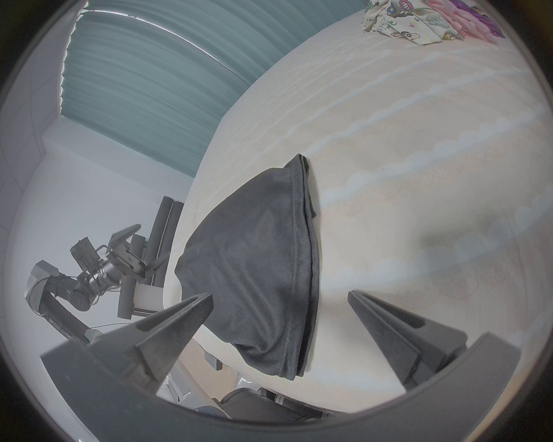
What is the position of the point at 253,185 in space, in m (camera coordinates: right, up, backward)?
(-0.030, 0.048, -0.195)

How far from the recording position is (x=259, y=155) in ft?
0.883

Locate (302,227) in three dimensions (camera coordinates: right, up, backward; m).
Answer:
(0.023, -0.005, -0.131)

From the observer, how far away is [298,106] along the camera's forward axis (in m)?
0.241

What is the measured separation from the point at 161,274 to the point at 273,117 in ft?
6.621

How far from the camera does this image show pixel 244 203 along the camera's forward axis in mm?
202

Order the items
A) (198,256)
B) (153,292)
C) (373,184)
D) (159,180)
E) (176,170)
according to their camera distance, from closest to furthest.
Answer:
(373,184)
(198,256)
(153,292)
(159,180)
(176,170)

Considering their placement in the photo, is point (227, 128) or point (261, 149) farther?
point (227, 128)

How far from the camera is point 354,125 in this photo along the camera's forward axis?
0.455ft

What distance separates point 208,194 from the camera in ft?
1.382

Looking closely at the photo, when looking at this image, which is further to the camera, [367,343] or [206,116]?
[206,116]

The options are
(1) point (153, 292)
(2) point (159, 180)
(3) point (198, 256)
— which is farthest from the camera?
(2) point (159, 180)

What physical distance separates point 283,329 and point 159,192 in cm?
235.9

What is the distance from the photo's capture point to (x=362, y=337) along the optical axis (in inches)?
2.97

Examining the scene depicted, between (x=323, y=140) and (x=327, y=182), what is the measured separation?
0.066 m

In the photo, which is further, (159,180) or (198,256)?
(159,180)

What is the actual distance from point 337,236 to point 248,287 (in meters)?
0.104

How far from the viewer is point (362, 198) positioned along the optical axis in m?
0.111

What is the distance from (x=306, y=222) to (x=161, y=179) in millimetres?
2430

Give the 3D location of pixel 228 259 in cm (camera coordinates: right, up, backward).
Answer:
(-6.1, -4.9, -18.5)

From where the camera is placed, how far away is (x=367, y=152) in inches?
4.69

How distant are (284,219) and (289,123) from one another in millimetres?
198

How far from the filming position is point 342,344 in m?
0.082
